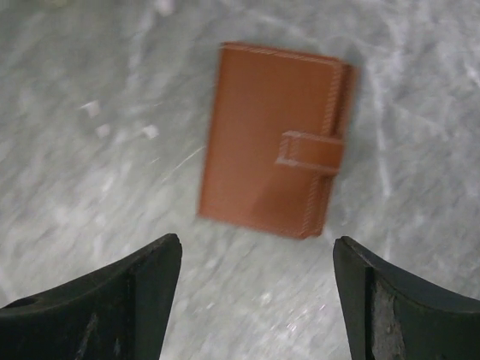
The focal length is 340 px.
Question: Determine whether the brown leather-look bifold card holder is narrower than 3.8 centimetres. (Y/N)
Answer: N

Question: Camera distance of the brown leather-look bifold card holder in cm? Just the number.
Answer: 18.7

